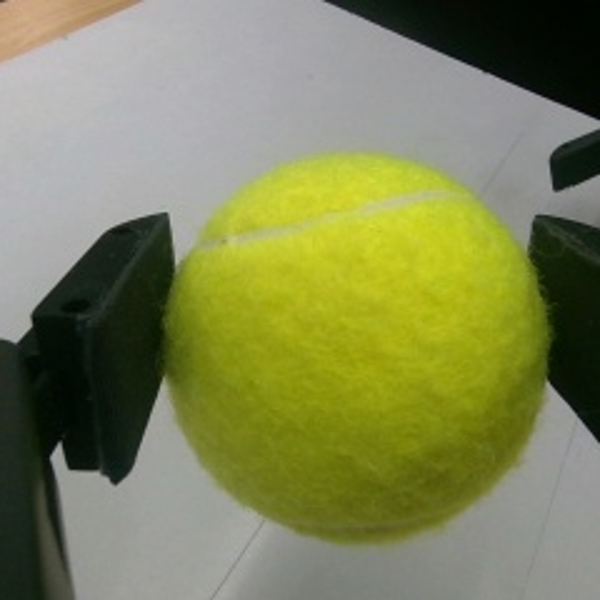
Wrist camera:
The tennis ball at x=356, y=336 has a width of 6 centimetres.
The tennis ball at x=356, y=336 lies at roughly 7 centimetres from the camera.
